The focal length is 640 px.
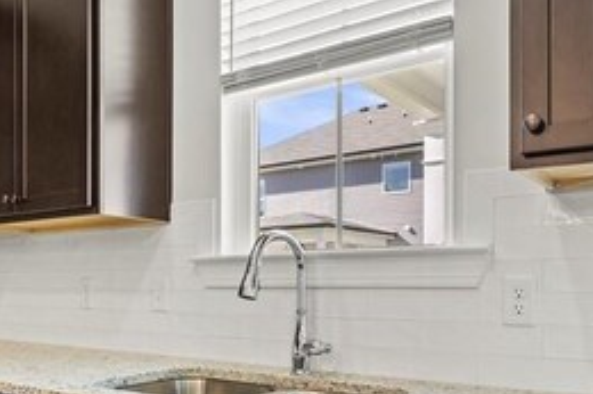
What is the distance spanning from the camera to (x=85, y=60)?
7.17 ft

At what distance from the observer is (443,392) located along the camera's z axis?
1.54m

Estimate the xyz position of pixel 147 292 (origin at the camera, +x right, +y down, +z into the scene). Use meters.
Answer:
(-0.56, 0.37, 2.36)

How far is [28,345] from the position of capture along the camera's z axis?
2.69m

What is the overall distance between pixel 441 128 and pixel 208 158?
2.73 feet

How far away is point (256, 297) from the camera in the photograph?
1967 mm

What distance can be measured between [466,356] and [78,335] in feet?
5.36

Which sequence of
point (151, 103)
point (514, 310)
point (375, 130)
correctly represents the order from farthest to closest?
1. point (151, 103)
2. point (375, 130)
3. point (514, 310)

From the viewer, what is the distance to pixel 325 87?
2130 millimetres

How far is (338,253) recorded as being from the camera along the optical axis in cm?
190

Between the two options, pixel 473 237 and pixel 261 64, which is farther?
pixel 261 64

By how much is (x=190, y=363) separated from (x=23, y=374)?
0.53 m

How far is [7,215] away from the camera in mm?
2387

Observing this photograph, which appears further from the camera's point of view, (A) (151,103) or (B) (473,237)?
(A) (151,103)

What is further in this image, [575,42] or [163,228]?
[163,228]

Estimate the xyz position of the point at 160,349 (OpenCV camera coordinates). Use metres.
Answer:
(-0.50, 0.57, 2.28)

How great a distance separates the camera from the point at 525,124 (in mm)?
1365

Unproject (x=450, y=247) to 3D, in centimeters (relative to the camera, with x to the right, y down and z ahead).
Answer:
(40, 14, 170)

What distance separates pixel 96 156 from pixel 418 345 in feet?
3.91

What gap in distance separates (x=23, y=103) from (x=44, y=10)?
327 millimetres

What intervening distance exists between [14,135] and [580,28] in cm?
191

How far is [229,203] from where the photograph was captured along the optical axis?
88.2 inches

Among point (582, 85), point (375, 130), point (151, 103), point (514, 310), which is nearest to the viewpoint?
point (582, 85)
